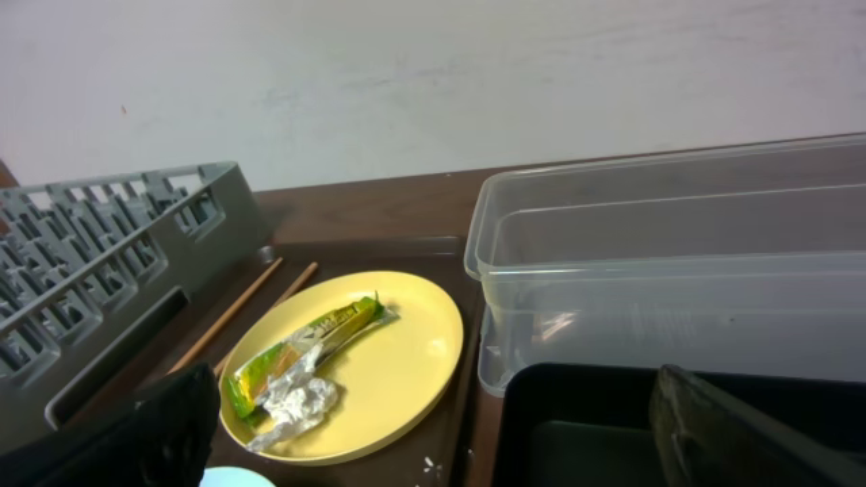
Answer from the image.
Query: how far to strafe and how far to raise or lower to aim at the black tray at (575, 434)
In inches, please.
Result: 3.3 in right; 5.4 in down
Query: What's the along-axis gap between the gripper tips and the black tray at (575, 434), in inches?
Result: approx. 4.5 in
